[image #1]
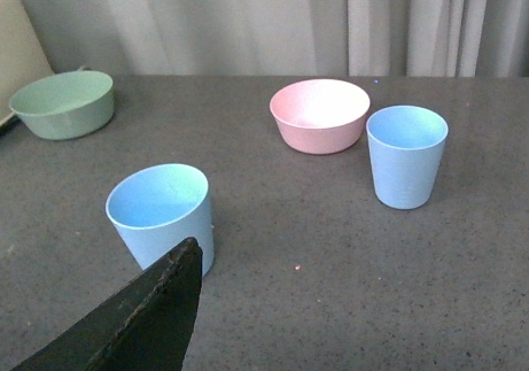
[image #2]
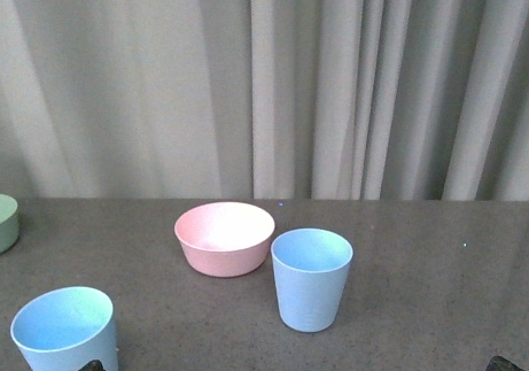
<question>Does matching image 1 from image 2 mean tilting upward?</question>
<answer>no</answer>
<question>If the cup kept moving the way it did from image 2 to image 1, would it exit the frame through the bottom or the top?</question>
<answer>the top</answer>
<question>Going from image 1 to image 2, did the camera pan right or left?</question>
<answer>right</answer>
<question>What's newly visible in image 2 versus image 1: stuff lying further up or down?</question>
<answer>up</answer>
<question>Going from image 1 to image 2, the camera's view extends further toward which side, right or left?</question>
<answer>right</answer>
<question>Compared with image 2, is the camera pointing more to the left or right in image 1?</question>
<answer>left</answer>
